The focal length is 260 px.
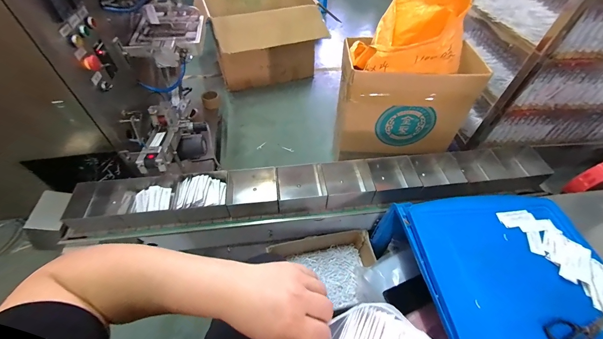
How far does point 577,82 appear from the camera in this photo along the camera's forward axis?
3.318ft

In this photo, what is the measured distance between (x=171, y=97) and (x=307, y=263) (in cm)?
88.9

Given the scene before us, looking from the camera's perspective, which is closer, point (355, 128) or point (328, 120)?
point (355, 128)

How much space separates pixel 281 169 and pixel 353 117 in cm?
38.1

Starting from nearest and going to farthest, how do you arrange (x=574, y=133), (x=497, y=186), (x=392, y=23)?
(x=497, y=186) < (x=392, y=23) < (x=574, y=133)

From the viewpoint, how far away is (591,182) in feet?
3.545

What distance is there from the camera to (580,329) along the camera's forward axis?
0.559 m

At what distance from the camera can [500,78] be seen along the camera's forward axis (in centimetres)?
106.7

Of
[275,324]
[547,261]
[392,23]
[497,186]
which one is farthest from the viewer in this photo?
[392,23]

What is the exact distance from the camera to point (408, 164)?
0.921 meters

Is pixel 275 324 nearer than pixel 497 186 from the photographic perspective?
Yes

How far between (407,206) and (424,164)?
313 mm

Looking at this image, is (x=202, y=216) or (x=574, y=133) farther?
(x=574, y=133)

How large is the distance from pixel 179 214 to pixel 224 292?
2.274 feet

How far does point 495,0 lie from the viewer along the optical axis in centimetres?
106.9

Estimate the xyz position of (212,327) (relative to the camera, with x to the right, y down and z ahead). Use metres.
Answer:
(-0.199, 0.353, 0.591)

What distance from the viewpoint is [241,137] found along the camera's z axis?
1.517 m

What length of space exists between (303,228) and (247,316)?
2.133 ft

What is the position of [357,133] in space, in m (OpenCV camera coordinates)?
(0.238, -0.153, 1.118)

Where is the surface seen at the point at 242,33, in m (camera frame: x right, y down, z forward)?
(-0.328, -0.762, 1.478)

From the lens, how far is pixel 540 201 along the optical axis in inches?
30.03

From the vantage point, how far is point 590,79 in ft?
3.323

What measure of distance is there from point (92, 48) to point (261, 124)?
35.16 inches
